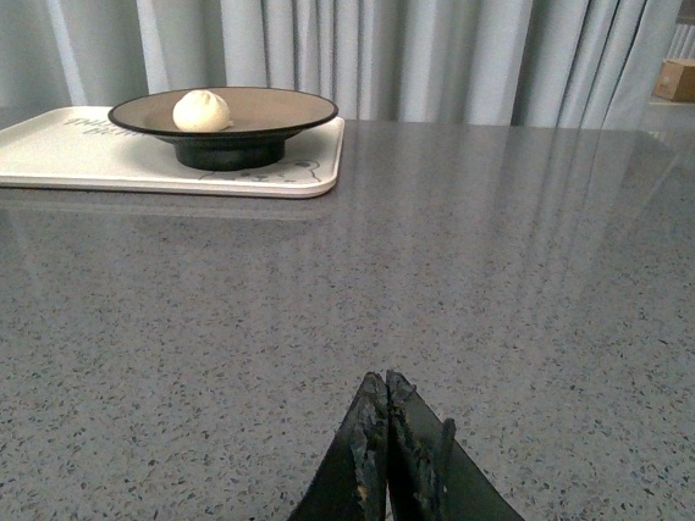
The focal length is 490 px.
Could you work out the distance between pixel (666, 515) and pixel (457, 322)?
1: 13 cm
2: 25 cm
1

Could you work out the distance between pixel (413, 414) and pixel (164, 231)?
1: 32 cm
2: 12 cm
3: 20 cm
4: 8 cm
1

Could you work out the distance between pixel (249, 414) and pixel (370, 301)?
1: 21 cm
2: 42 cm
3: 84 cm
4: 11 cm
4

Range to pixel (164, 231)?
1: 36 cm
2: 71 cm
1

